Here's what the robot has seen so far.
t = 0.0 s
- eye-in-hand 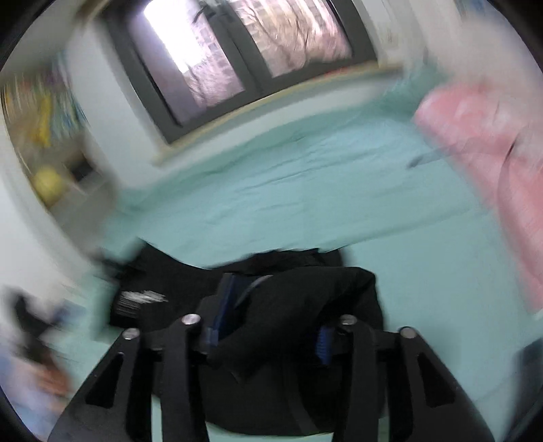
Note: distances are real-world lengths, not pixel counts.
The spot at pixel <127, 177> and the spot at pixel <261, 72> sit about 108.0 cm from each other.
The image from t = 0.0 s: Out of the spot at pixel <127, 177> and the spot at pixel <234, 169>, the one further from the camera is the spot at pixel <127, 177>.
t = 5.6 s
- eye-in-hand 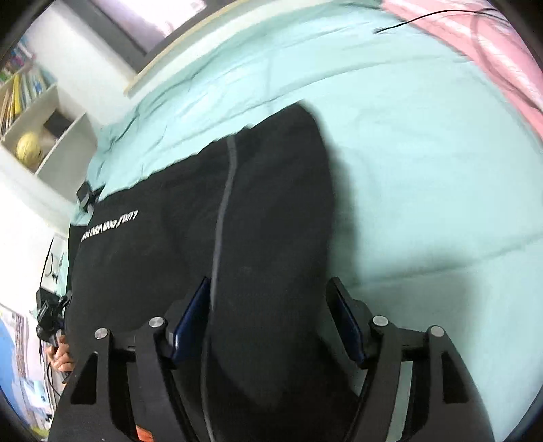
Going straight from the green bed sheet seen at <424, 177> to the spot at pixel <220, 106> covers 49.3 cm.
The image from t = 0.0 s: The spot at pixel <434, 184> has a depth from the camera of 41.7 cm.
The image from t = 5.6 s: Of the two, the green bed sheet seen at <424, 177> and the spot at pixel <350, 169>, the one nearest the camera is the green bed sheet seen at <424, 177>.
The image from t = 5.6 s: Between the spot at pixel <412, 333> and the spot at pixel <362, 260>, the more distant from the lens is the spot at pixel <362, 260>.
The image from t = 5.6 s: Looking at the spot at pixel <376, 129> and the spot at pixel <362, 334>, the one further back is the spot at pixel <376, 129>.
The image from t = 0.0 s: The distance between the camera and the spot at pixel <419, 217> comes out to 37.7 cm.
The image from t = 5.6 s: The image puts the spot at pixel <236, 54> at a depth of 66.0 cm.
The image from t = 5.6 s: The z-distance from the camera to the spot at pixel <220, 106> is 47.0 cm.
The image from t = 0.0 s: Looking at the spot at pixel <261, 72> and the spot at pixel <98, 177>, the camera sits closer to the spot at pixel <261, 72>.
